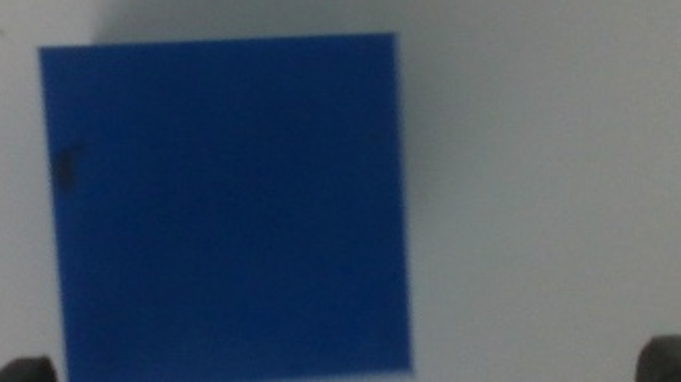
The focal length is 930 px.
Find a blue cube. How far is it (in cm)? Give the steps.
Location: (225, 143)
Edges: (55, 223), (402, 205)
Size in the image = √((402 − 55)² + (223 − 205)²) = 347 px
True size ≈ 5.1 cm
Distance = focal length × true size ÷ size in the image = 930 × 5.1 ÷ 347 = 13.7 cm
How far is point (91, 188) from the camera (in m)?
0.134
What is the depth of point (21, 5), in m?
0.179
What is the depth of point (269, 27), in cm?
18.3
